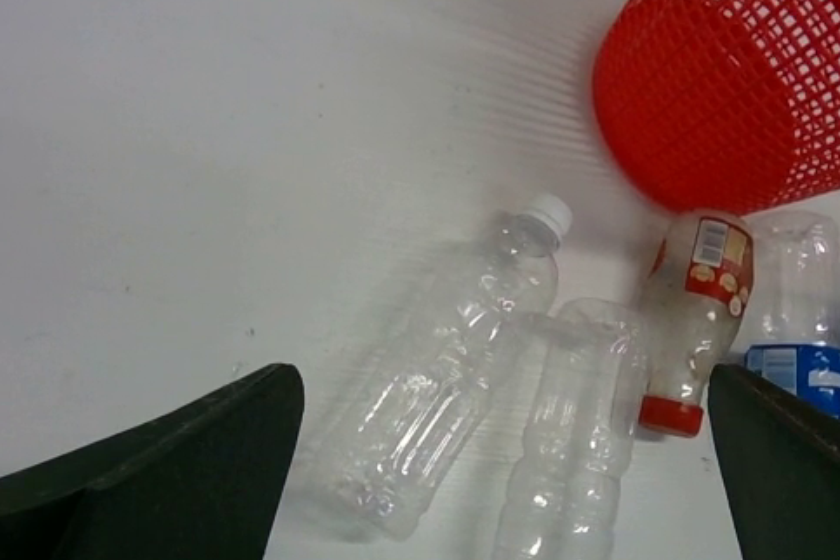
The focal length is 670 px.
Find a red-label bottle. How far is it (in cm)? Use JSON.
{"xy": [691, 320], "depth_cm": 42.6}
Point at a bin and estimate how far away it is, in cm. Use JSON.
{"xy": [839, 33], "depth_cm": 32.0}
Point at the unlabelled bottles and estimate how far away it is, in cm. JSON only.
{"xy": [447, 373], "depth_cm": 38.0}
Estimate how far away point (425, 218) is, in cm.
40.9
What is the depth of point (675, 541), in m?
0.425
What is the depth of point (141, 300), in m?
0.335
